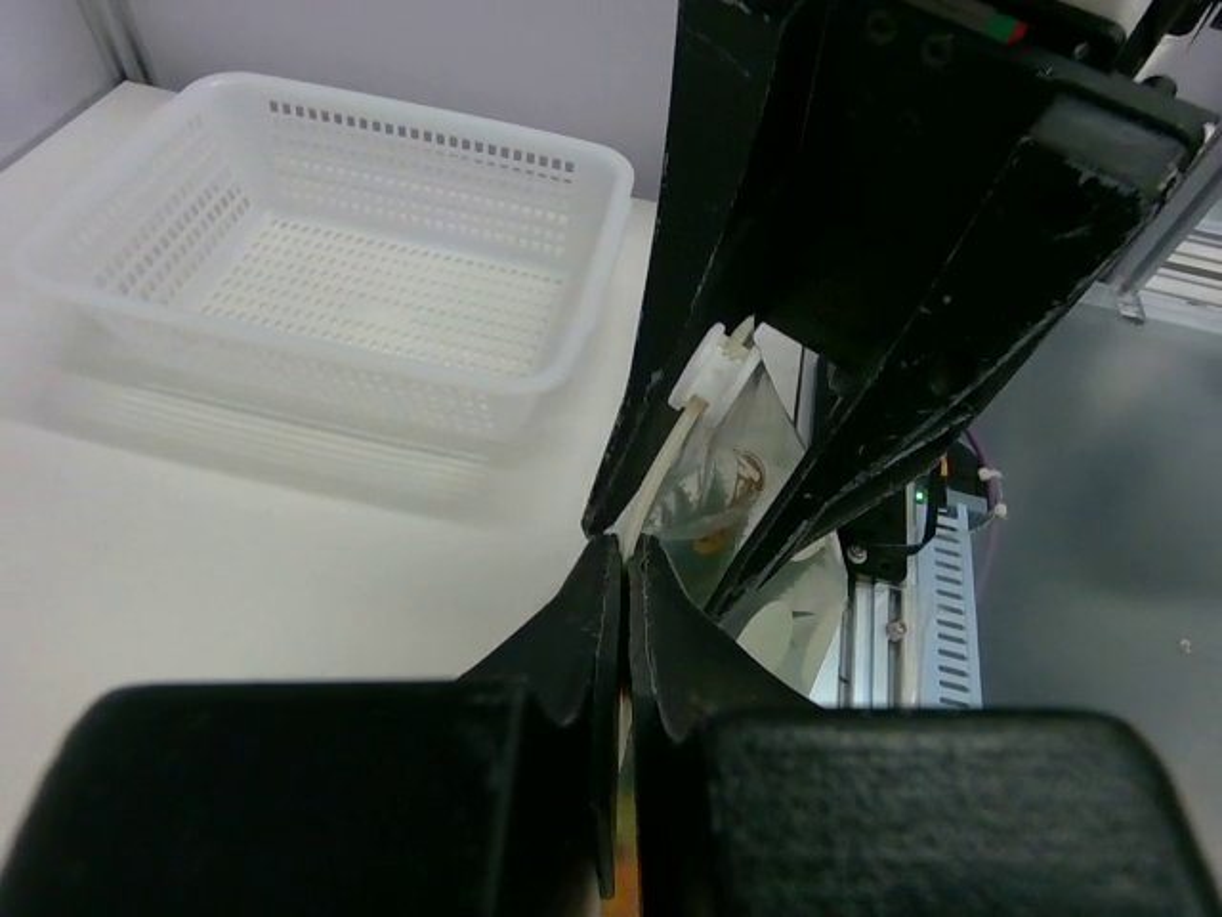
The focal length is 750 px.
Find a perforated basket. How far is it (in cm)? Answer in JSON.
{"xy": [388, 262], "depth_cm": 62.0}
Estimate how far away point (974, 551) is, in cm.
51.0
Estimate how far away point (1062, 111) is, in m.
0.109
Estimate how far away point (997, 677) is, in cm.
45.6
